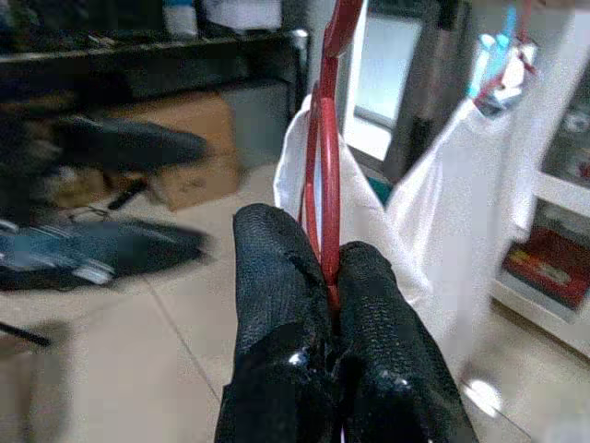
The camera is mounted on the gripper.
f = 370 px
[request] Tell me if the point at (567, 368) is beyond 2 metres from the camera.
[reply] No.
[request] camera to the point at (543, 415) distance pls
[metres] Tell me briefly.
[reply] 0.877 metres.
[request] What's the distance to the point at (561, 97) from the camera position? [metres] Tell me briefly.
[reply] Somewhere near 0.841 metres.
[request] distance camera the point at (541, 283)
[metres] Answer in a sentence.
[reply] The depth is 1.080 metres.
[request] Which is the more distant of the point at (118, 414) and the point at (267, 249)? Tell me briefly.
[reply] The point at (118, 414).
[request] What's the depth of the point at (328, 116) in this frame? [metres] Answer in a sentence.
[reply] Its depth is about 0.088 metres.
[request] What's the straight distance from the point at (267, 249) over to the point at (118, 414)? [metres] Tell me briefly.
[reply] Somewhere around 0.970 metres.
